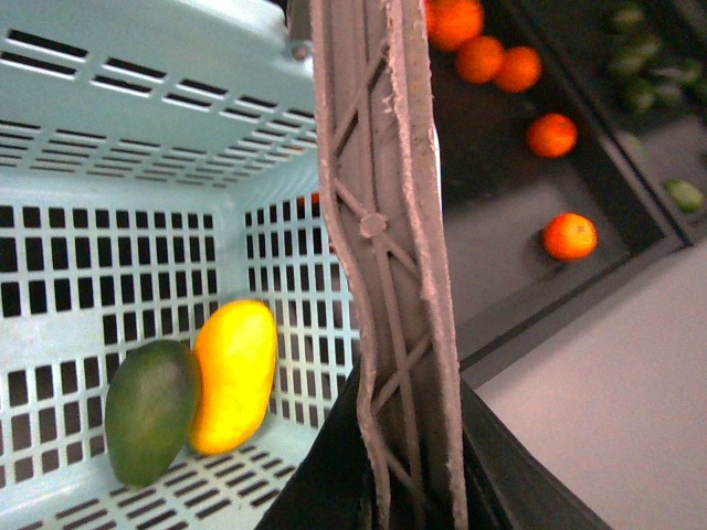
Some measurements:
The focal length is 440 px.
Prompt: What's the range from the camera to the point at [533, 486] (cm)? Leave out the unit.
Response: 6.3

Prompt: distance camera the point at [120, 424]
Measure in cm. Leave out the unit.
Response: 26.9

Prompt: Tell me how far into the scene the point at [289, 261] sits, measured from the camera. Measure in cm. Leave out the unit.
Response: 33.4

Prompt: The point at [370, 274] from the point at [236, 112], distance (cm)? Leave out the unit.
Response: 19.3

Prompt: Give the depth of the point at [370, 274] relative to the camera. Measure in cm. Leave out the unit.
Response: 7.5

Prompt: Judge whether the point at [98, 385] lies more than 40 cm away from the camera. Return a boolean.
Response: false

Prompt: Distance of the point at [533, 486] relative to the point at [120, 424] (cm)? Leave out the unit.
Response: 27.3

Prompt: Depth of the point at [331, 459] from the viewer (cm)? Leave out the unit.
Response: 6.6

